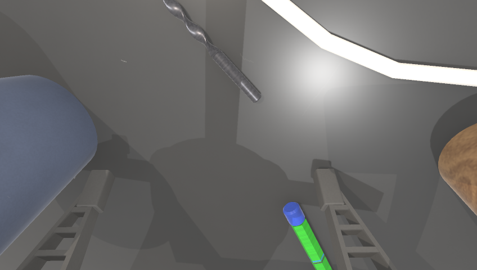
1. Am I to the right of the pencil at pixel <306, 235>, meaning I should slide left?
No
2. How much do the fingers need to go left or right to get in line with the point at <85, 80>? Roughly is fine.
Probably 6 centimetres left.
3. Depth to the pencil at pixel <306, 235>, please. Roughly is fine.
Maybe 13 centimetres.
